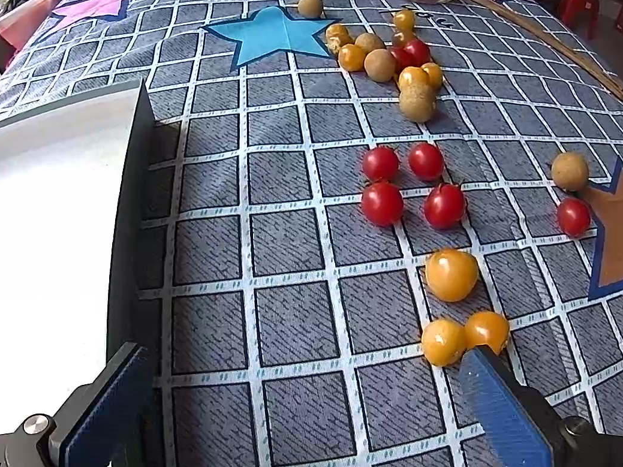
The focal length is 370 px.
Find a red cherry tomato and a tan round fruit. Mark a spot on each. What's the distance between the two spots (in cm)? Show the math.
Red cherry tomato: at (382, 204), depth ≈ 17.8 cm
Tan round fruit: at (569, 169), depth ≈ 19.1 cm
Offset in the image plane ≈ 13.4 cm
Depth offset = 19.1 − 17.8 = 1.3 cm
Distance = √(offset in the image plane² + depth offset²) = √(13.4² + 1.3²) = 13.5 cm
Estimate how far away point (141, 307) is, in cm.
16.4
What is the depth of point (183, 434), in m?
0.132
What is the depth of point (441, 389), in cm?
14.4
